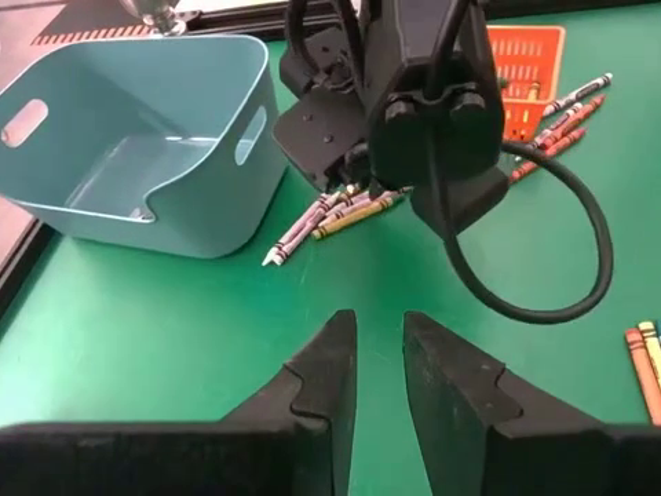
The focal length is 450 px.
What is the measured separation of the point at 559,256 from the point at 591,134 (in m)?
0.142

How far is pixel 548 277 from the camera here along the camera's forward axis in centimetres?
33.3

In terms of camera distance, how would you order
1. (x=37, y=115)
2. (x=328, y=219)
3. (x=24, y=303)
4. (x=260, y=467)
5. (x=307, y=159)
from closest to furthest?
(x=260, y=467) < (x=307, y=159) < (x=328, y=219) < (x=24, y=303) < (x=37, y=115)

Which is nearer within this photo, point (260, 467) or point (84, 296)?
point (260, 467)

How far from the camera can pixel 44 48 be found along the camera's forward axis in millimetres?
2839

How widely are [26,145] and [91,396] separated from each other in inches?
10.56

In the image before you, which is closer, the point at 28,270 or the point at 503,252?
the point at 503,252

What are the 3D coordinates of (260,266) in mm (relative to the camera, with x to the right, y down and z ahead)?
(-62, 17, 399)

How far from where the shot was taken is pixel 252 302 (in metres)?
0.379

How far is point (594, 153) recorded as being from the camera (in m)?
0.389

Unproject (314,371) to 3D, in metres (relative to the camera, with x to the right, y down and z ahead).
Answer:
(-0.003, 0.020, 0.072)

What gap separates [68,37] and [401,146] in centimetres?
341.8

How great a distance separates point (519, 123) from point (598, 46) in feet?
0.566

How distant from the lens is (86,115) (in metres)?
0.504

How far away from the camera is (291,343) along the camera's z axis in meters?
0.349

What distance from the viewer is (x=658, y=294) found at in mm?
307

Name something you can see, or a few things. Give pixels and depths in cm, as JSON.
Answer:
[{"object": "loose crayons", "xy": [336, 214], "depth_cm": 40.4}]

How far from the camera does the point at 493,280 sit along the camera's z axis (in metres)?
0.342
